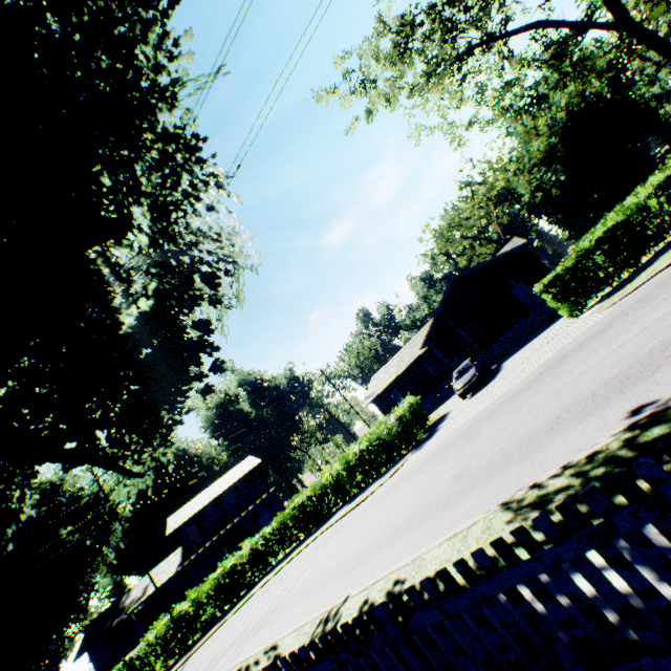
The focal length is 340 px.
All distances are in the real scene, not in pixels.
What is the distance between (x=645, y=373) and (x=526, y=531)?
5.69 meters

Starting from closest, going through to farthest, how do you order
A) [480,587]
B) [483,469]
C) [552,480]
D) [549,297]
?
[480,587] < [552,480] < [483,469] < [549,297]

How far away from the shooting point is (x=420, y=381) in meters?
33.0

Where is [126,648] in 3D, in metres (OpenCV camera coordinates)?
(-6.45, 9.66, 10.35)

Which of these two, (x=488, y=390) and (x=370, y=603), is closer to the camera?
(x=370, y=603)

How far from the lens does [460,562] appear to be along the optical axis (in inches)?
107

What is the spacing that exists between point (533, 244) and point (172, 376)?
2581 centimetres

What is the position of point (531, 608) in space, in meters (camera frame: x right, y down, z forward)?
(1.46, 2.04, 2.51)

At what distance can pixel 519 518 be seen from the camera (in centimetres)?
506

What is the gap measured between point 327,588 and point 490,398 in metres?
9.68

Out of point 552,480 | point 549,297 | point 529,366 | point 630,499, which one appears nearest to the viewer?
point 630,499

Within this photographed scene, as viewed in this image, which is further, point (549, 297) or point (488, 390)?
point (488, 390)

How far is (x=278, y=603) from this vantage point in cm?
1264

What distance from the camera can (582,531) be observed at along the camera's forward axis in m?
2.28

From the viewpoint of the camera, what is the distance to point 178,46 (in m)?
8.59

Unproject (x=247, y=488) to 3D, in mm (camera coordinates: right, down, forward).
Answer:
(-11269, 19637, 43188)

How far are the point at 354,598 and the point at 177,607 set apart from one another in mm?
20232

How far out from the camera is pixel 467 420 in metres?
14.6

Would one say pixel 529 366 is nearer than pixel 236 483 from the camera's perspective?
Yes

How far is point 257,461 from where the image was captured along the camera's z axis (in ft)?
130

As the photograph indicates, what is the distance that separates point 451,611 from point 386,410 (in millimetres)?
33062

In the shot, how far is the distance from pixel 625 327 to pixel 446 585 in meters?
9.66

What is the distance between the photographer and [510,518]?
17.2 feet
